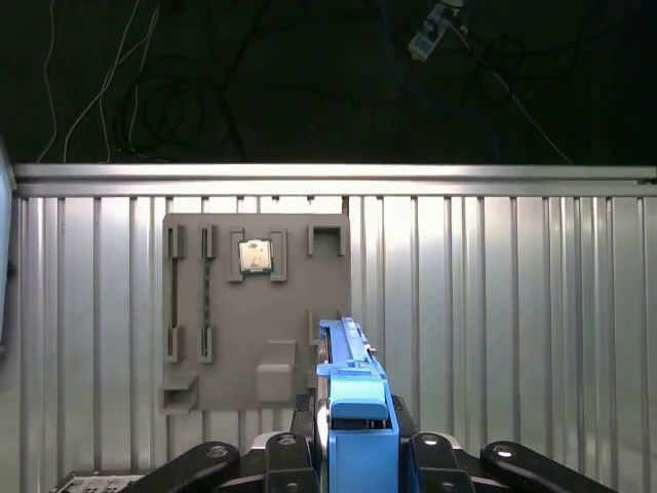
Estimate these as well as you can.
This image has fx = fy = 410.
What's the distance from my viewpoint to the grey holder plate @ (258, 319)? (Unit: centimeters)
45.2
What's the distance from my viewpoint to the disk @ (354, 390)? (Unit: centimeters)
13.0
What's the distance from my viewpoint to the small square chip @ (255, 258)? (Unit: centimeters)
44.1
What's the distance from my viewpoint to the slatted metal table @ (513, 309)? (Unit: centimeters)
47.7
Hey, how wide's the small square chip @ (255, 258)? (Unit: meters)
0.034
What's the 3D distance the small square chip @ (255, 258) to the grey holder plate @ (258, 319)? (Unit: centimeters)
7.0
